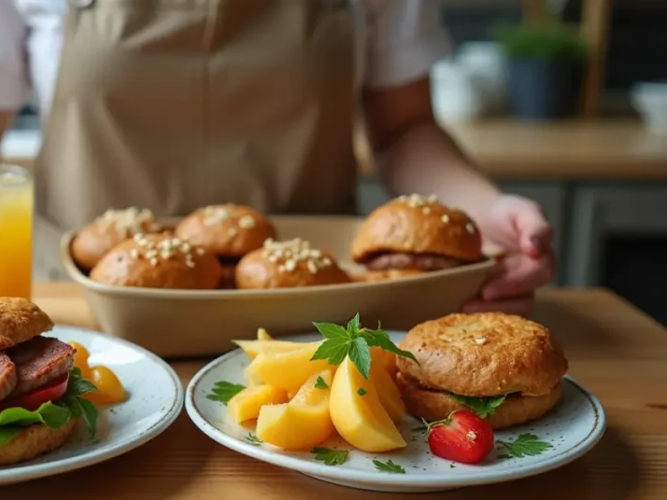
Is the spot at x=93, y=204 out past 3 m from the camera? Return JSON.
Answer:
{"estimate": false}
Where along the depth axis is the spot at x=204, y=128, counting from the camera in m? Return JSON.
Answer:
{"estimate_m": 1.28}
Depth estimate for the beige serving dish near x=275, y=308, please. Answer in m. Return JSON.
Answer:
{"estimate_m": 0.97}
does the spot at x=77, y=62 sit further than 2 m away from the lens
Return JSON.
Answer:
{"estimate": false}
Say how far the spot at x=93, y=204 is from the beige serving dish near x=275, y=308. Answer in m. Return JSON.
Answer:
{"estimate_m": 0.36}
